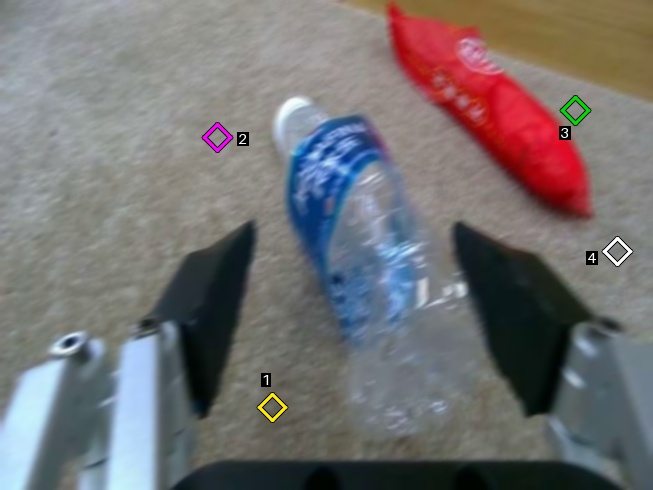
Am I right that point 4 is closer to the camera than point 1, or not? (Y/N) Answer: N.
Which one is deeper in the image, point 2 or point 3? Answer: point 3
